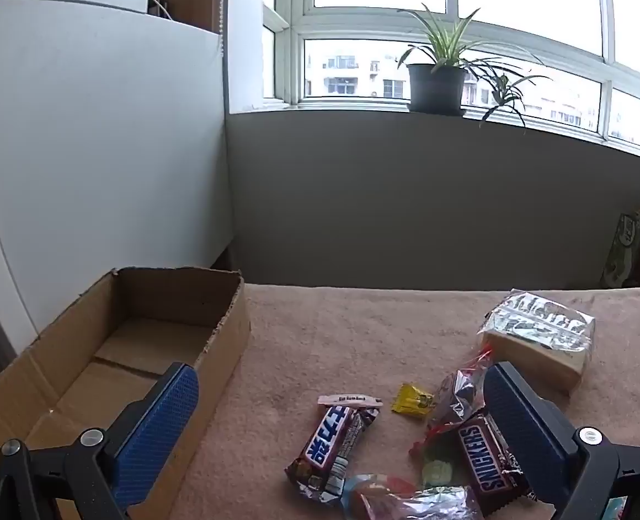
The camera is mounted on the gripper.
> I need to know: is the pink cloth near (x=348, y=330) over 26 in from the camera? Return a boolean.
False
> What's the 3D distance the pink cloth near (x=348, y=330) to the point at (x=591, y=491)? (Unit: inches)
Roughly 11.6 in
> The point at (x=607, y=114) is how far from the camera? (Unit: inches)
Roughly 45.8 in
> Estimate the real-world distance between the point at (x=341, y=478) and the point at (x=607, y=114). (Unit: inches)
Roughly 78.0 in
> depth check: the point at (x=318, y=448) vs the point at (x=335, y=119), which is farther
The point at (x=335, y=119)
